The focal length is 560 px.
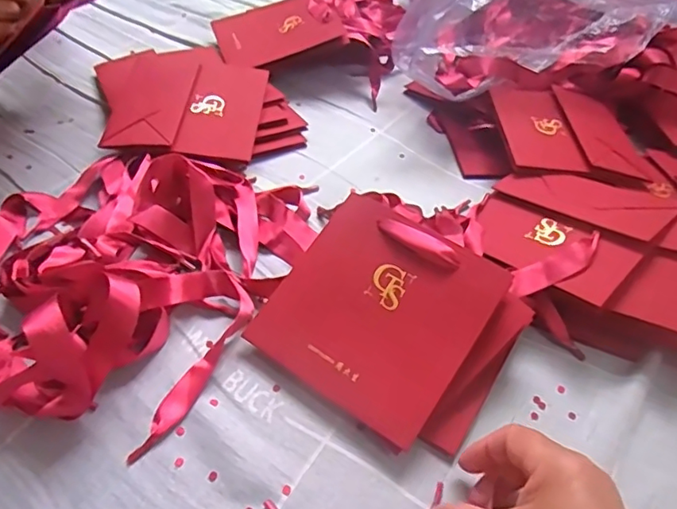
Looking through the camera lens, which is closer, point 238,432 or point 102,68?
point 238,432

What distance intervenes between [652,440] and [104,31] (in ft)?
2.54

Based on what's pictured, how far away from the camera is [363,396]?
1.200 ft

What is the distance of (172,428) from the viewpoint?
0.36 metres

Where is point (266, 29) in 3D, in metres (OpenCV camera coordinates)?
(-0.089, -0.279, 0.691)

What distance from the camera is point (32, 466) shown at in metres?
0.34

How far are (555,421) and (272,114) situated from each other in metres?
0.39

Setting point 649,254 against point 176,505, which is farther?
point 649,254

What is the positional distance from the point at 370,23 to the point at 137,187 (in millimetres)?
375

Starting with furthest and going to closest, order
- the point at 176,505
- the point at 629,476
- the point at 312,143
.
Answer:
the point at 312,143 → the point at 629,476 → the point at 176,505

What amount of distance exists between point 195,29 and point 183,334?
1.682ft

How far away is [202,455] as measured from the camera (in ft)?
1.14

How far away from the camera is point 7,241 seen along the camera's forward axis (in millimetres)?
445

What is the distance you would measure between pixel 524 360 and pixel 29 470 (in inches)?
13.40

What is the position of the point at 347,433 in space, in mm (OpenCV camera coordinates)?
(6, 117, 366)

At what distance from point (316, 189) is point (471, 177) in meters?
0.16

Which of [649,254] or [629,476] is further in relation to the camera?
[649,254]

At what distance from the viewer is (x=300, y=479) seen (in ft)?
1.12

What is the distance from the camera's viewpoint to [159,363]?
1.279 feet

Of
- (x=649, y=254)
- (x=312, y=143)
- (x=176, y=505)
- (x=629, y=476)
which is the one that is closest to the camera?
(x=176, y=505)

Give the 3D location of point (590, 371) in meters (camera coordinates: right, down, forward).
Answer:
(0.188, 0.087, 0.415)

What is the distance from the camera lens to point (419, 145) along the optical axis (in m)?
0.60

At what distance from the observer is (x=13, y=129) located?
0.57 meters
